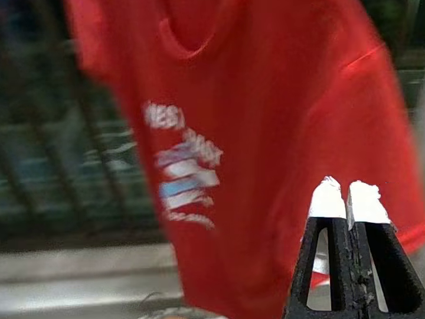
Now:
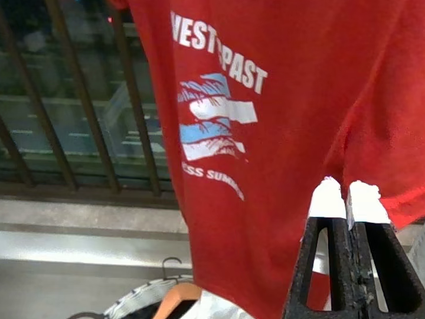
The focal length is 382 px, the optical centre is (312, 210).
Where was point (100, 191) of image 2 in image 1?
[73, 236]
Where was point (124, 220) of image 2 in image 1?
[101, 261]
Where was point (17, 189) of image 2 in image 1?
out of view
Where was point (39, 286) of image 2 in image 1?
out of view
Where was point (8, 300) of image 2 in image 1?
out of view
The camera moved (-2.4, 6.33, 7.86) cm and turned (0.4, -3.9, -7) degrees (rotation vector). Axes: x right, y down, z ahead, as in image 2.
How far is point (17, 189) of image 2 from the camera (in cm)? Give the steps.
Match in image 1: out of view, so can't triangulate
Depth ≈ 123.2 cm
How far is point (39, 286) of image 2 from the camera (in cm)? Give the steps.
Match in image 1: out of view, so can't triangulate
Depth ≈ 135.2 cm
